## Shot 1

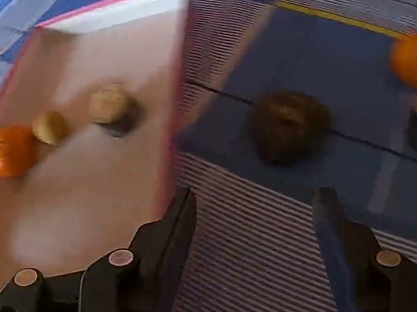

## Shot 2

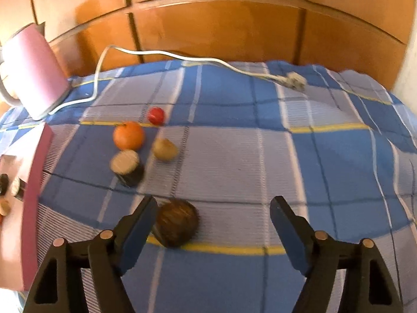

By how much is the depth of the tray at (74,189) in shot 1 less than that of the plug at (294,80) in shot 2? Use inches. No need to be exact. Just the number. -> 3
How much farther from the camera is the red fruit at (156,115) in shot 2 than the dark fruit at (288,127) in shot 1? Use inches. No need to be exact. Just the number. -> 2
